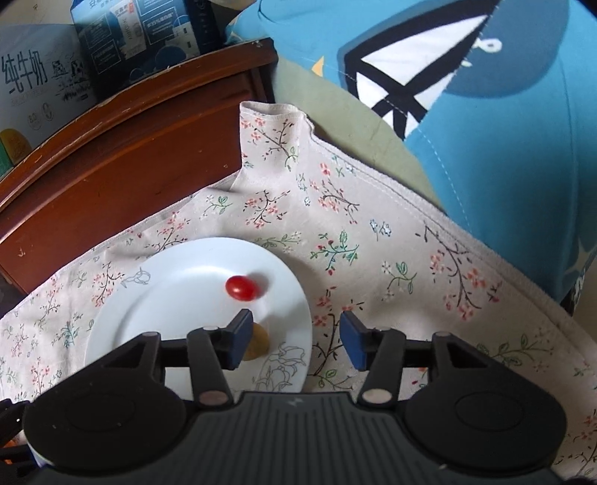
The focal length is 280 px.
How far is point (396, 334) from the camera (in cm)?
9.0
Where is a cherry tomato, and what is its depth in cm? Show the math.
Pixel: (241, 288)
Edge pixels: (225, 288), (258, 288)
Apparent size = 258 − 225 = 33 px
Real size ≈ 2.6 cm
Distance from the camera = focal length × real size ÷ apparent size = 280 × 2.6 ÷ 33 = 22.1 cm
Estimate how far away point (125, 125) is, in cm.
22.7
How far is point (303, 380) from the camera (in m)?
0.153
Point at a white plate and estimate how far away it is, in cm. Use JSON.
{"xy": [177, 293], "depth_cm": 23.0}
